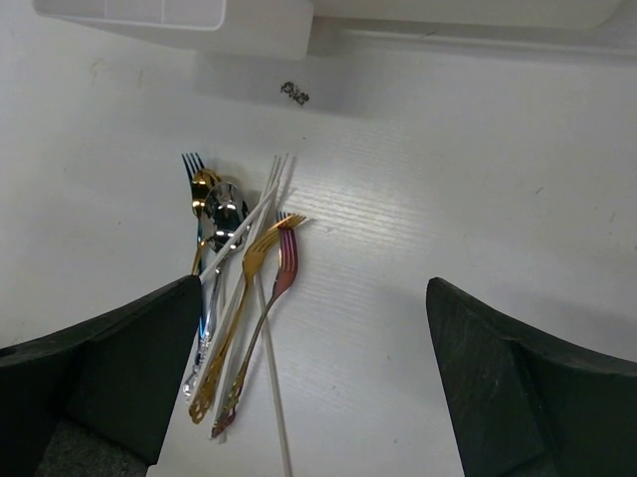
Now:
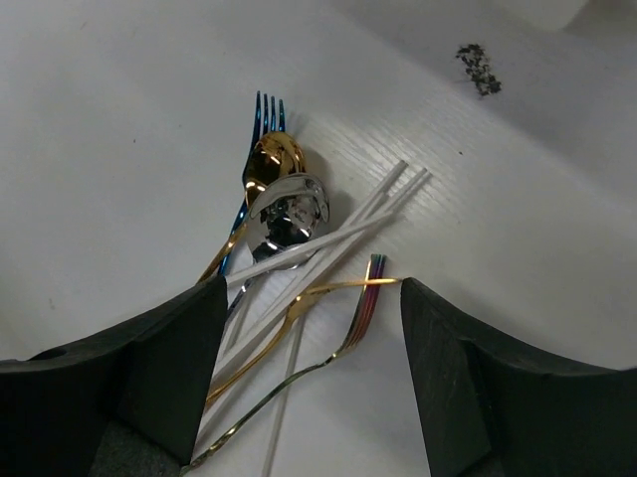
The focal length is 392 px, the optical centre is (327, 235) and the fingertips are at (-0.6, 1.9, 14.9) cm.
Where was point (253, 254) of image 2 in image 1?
[214, 250]
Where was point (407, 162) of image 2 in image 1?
[278, 155]
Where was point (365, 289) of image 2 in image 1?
[279, 231]
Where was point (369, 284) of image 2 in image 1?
[279, 227]
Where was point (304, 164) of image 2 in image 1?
[220, 178]
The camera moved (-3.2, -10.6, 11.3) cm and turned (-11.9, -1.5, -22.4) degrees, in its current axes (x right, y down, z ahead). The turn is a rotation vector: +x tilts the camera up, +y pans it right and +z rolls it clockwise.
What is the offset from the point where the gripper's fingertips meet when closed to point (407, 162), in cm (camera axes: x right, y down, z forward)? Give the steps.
Same point in image 1: (278, 155)
Lens distortion: small
Corrected for the turn = (278, 155) rotated by (11.9, 1.5, 22.4) degrees = (338, 56)
Shift in y = 56 - 162 = -106 px
Pixels from centre = 56 - 235 = -179 px
Depth = (focal length × move down - pixels from centre × move ahead) / shift = (392 × (-10.6) - (-179) × 11.3) / (-106) = (-4155.2 - (-2022.7)) / (-106) = -2132.5 / (-106) = 20.1 cm
Right of the camera = (x - centre x) × depth / focal length = (407 - 327) × 20.1 / 392 = 4.1 cm
Down from the camera = (y - centre y) × depth / focal length = (162 - 235) × 20.1 / 392 = -3.7 cm
Offset = (right, down, depth) - fingertips = (4.1, -3.7, 20.1) - (-0.6, 1.9, 14.9) = (4.7, -5.6, 5.2) cm
If I closed now, would that point be between the fingertips? no
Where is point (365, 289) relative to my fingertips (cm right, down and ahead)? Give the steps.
Same point in image 1: (279, 231)
Lens distortion: small
Corrected for the turn = (279, 231) rotated by (11.9, 1.5, 22.4) degrees = (309, 134)
Shift in y = 134 - 289 = -155 px
Pixels from centre = 134 - 235 = -101 px
Depth = (focal length × move down - pixels from centre × move ahead) / shift = (392 × (-10.6) - (-101) × 11.3) / (-155) = (-4155.2 - (-1141.3)) / (-155) = -3013.9 / (-155) = 19.4 cm
Right of the camera = (x - centre x) × depth / focal length = (365 - 327) × 19.4 / 392 = 1.9 cm
Down from the camera = (y - centre y) × depth / focal length = (289 - 235) × 19.4 / 392 = 2.7 cm
Offset = (right, down, depth) - fingertips = (1.9, 2.7, 19.4) - (-0.6, 1.9, 14.9) = (2.5, 0.8, 4.5) cm
If I closed now, would that point be between the fingertips? no
